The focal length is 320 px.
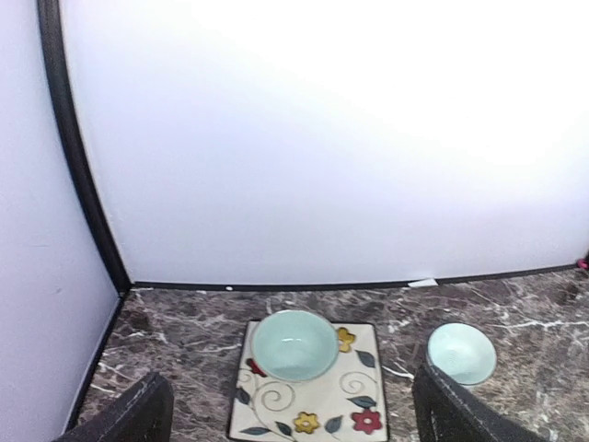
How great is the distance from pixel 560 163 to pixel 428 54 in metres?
0.375

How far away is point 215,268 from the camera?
0.586m

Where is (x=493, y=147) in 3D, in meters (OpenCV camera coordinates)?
(0.357, -0.128, 0.454)

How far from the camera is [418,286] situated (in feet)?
1.890

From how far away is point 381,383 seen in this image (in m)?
0.396

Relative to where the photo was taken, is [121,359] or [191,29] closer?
[191,29]

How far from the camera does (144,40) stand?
0.372 metres

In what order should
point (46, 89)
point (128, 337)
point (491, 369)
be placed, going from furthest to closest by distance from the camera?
point (128, 337) > point (46, 89) > point (491, 369)

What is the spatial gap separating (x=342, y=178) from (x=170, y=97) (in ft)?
0.959

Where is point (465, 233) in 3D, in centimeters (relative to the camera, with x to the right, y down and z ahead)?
(34.6, 2.2, 54.6)

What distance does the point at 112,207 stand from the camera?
0.521 m

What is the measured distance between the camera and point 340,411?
0.368 meters

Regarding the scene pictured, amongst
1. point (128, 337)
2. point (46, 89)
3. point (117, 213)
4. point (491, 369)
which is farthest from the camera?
point (117, 213)

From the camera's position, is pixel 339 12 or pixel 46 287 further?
pixel 46 287

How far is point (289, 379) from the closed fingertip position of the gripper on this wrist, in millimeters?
296

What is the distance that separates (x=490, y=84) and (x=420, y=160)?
178mm

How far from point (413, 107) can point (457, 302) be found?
1.214 ft

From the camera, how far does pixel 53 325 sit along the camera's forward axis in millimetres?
382

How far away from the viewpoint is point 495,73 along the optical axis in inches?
15.22

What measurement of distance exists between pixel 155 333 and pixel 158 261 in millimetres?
151

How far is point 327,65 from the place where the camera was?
1.309ft

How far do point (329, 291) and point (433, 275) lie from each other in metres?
0.226

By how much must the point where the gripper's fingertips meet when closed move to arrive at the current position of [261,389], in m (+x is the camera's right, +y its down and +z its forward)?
(-0.037, 0.180, 0.307)

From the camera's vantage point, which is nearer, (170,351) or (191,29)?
(191,29)

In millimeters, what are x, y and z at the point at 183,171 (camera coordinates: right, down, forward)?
(-165, -81, 485)

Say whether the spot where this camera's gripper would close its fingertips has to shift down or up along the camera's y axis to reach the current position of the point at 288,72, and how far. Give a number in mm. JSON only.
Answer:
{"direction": "up", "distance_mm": 261}

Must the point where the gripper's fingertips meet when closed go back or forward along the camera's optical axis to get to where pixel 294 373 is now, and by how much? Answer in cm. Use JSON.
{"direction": "forward", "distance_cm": 28.8}
